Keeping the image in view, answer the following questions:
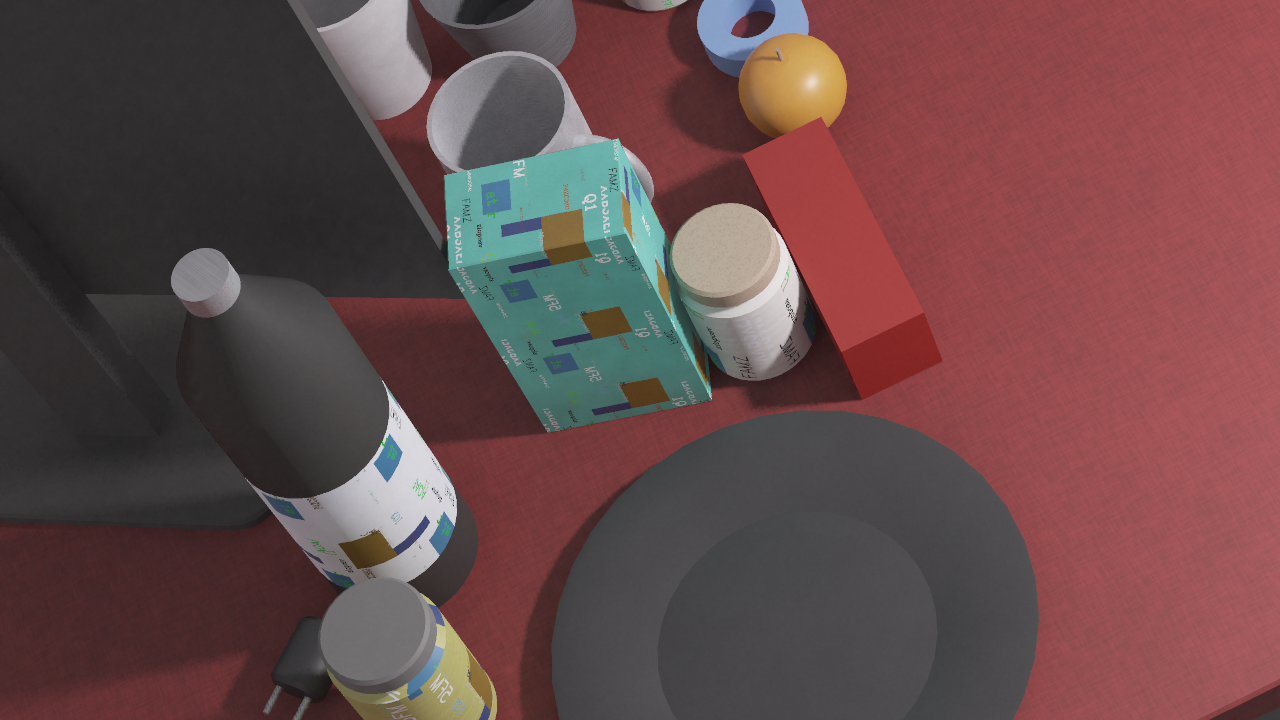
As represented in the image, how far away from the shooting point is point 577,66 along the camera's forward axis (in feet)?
6.631

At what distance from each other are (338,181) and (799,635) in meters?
0.348

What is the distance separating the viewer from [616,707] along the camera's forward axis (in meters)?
1.794

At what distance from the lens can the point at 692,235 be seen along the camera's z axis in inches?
71.75

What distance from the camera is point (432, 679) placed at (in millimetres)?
1737

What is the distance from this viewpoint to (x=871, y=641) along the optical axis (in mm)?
1781

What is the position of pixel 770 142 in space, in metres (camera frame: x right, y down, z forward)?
(0.073, -0.122, 1.890)

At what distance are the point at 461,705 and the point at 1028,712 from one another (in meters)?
0.298

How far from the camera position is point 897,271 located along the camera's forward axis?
182.7 cm

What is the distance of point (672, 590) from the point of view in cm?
182.7

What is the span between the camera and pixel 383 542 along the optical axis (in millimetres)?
1792

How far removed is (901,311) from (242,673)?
0.421 meters

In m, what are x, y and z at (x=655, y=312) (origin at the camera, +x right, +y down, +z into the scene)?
(0.008, -0.025, 1.797)

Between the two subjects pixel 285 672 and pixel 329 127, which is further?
pixel 285 672

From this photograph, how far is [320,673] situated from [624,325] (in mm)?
255

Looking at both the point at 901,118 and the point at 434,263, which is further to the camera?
the point at 901,118

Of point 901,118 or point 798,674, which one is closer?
point 798,674

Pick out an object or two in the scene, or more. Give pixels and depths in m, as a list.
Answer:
- block [843,258]: 1.840 m
- bottle [317,430]: 1.691 m
